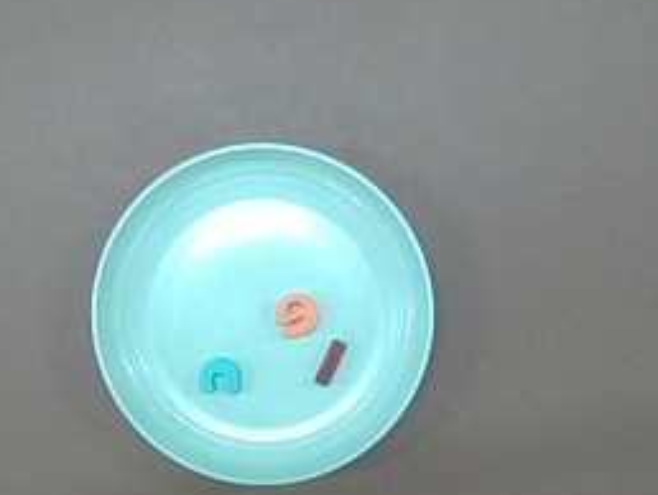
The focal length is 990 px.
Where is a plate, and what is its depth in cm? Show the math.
Position in the image: (261, 287)
Edge pixels: (93, 313), (432, 313)
Apparent size = 432 - 93 = 339 px
Real size: about 19.7 cm
Depth = focal length * real size / apparent size = 990 * 19.7 / 339 = 57.5 cm
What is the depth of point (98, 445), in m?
0.608
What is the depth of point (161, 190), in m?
0.568
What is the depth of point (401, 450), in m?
0.603
